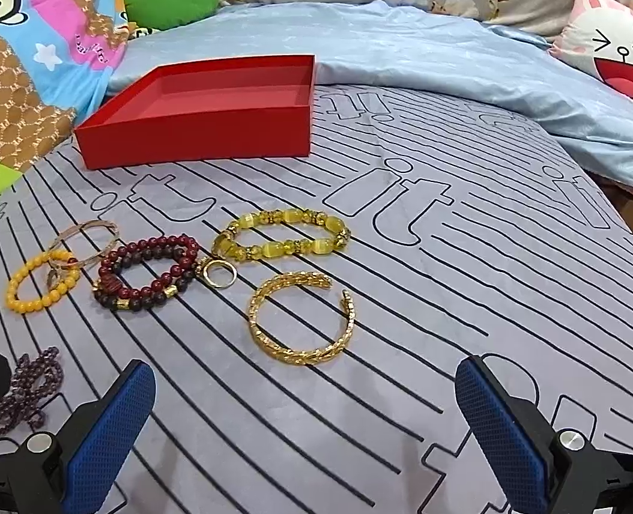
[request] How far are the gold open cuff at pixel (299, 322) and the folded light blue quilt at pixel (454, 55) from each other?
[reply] The 3D distance between the gold open cuff at pixel (299, 322) and the folded light blue quilt at pixel (454, 55) comes to 25.7 inches.
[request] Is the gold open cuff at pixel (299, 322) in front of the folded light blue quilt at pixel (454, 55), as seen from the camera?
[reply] yes
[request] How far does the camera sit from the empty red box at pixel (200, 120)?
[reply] In this image, the depth of the empty red box at pixel (200, 120) is roughly 12.0 inches.
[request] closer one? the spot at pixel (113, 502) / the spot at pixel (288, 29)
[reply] Looking at the spot at pixel (113, 502) and the spot at pixel (288, 29), the camera sits closer to the spot at pixel (113, 502).
